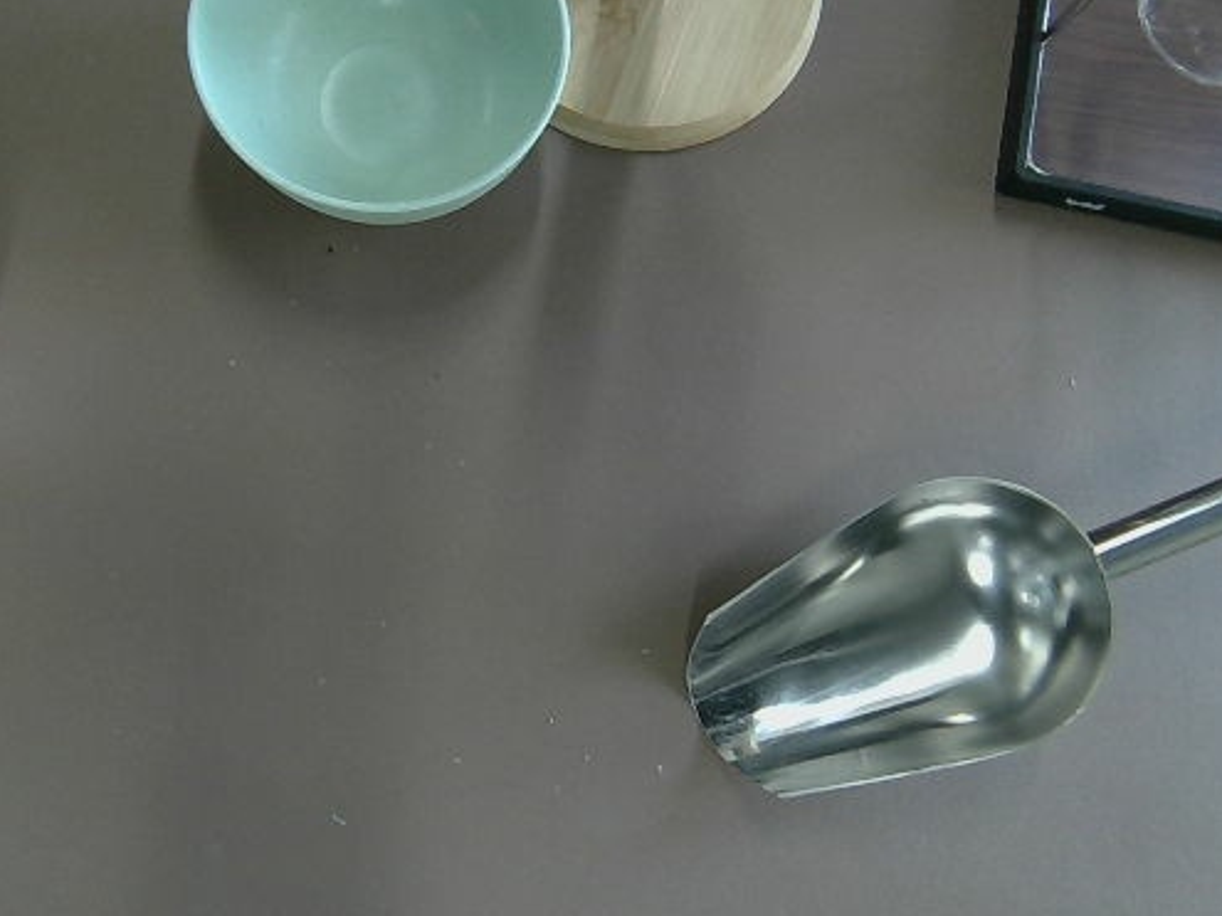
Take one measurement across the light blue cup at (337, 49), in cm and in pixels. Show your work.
Real span ≈ 13.3 cm
Opposite edges: (191, 49), (566, 49)
Apparent span = 566 − 191 = 375 px
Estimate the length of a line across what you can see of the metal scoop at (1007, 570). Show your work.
Real span ≈ 9.0 cm
Opposite edges: (962, 480), (1078, 712)
Apparent span = √((1078 − 962)² + (712 − 480)²) = 259 px
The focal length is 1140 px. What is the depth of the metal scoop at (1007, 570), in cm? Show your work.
Depth = focal length × real span / apparent span = 1140 × 9.0 / 259 = 39.6 cm
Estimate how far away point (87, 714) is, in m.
0.415
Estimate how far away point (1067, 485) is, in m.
0.454
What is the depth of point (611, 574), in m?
0.436
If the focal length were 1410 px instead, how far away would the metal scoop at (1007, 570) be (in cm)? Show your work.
Depth = focal length × real span / apparent span = 1410 × 9.0 / 259 = 49.0 cm
